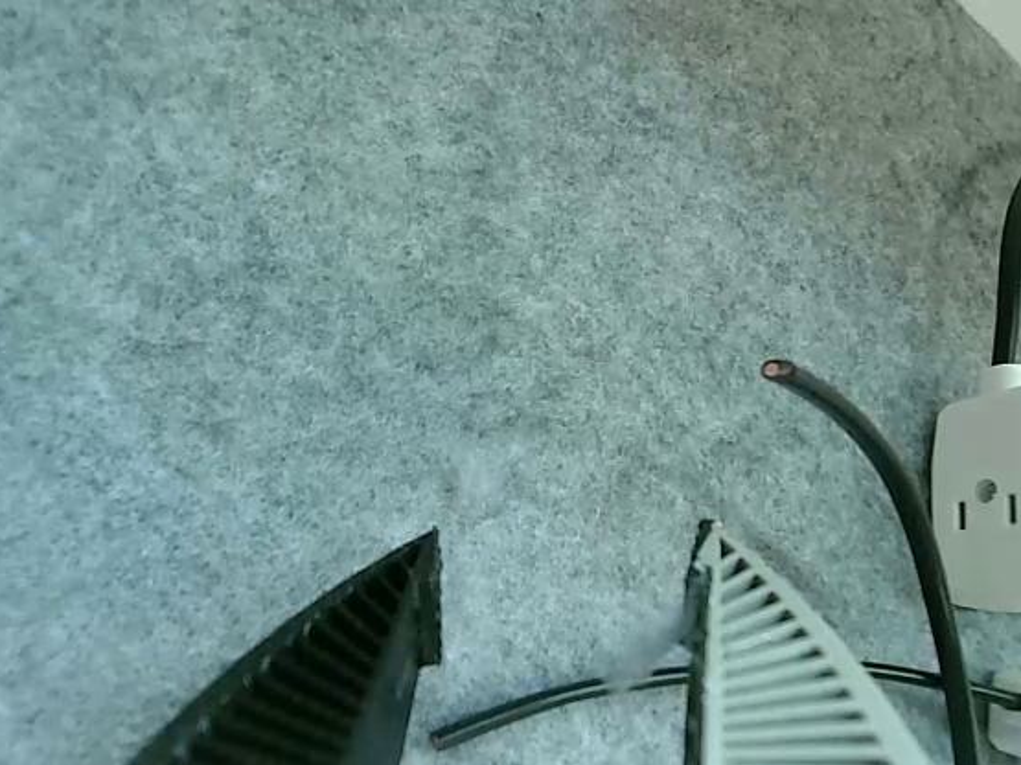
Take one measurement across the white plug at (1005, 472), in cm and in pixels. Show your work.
True size ≈ 5.6 cm
Endpoints: (1005, 365), (1005, 609)
Size in pixels = 609 - 365 = 244 px
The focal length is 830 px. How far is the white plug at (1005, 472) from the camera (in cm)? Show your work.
Depth = focal length × true size / size in pixels = 830 × 5.6 / 244 = 19.0 cm
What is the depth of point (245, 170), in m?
0.154
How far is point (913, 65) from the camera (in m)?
0.232
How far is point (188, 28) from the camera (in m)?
0.155
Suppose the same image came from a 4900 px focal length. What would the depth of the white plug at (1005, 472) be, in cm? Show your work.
Depth = focal length × true size / size in pixels = 4900 × 5.6 / 244 = 112.5 cm
